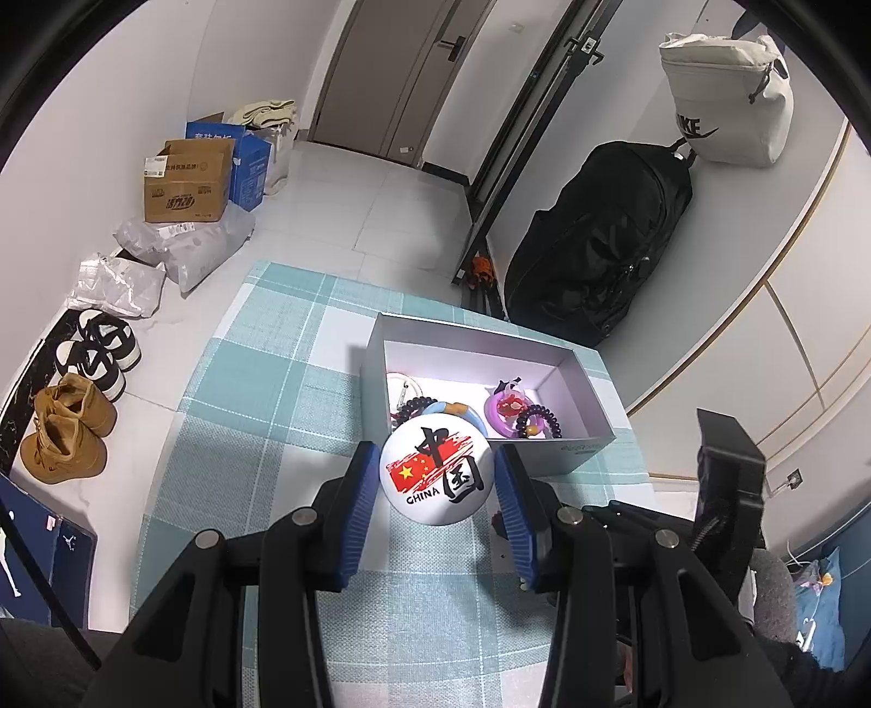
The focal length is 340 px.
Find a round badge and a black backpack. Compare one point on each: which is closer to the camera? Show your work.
Round badge: pixel (436, 461), depth ≈ 11.7 cm
Black backpack: pixel (585, 256), depth ≈ 48.0 cm
Depths: 11.7 < 48.0
Closer: round badge
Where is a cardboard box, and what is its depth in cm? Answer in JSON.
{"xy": [458, 362], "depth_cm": 27.5}
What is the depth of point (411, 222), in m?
1.452
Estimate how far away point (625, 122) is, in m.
0.589
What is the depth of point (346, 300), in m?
0.312
